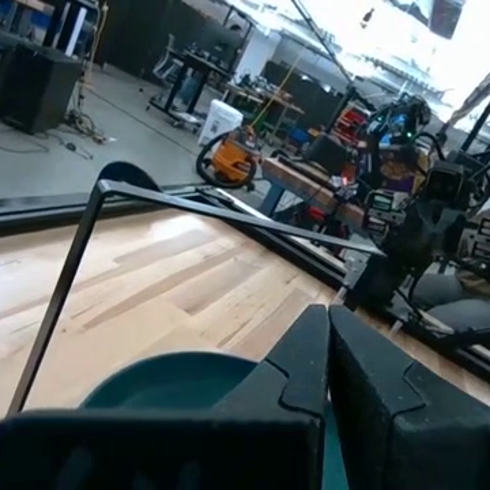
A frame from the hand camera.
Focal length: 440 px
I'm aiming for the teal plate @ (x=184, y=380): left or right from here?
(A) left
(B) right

A

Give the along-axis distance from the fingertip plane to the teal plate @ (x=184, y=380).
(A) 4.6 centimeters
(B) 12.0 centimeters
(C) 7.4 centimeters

B

